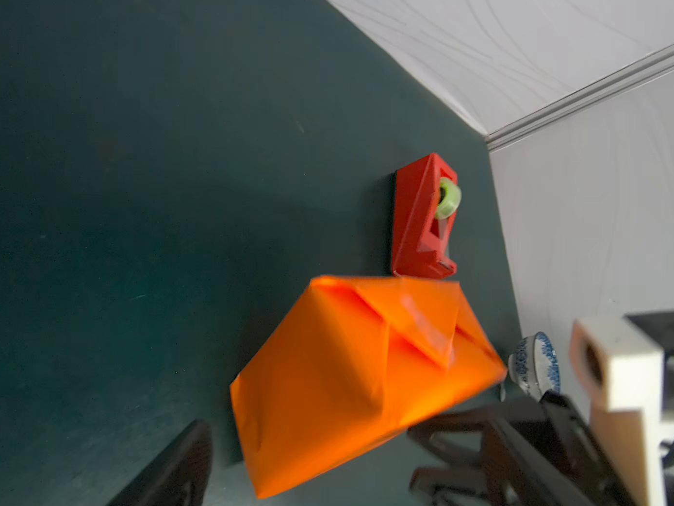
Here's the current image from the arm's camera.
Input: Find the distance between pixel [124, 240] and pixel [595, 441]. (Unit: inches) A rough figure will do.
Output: 12 in
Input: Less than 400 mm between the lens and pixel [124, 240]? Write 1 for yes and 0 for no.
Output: 1
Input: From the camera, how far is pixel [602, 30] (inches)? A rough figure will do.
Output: 21 in
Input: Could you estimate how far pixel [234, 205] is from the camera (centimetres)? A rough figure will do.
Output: 28 cm
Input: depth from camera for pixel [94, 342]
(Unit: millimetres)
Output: 201 mm
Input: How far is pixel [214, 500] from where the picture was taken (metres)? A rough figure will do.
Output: 0.22 m
